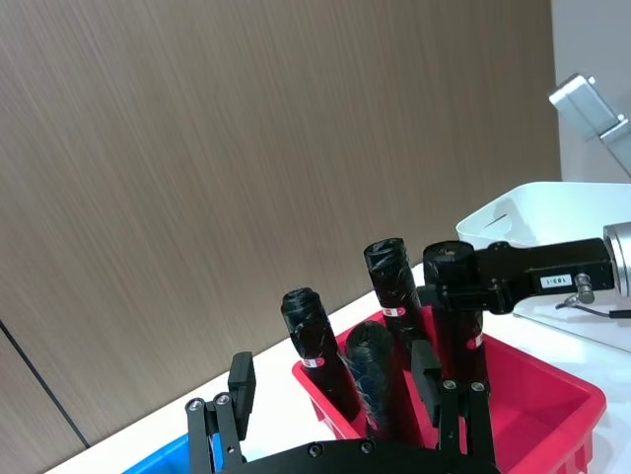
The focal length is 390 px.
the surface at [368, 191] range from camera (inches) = 25.2
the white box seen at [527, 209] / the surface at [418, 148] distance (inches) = 7.9
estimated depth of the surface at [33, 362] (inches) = 18.6
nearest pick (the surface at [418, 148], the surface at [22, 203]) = surface at [22, 203]
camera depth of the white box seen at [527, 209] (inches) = 24.0
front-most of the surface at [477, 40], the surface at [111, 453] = surface at [111, 453]
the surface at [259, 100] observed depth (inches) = 21.1
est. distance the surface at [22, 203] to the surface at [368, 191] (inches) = 18.4
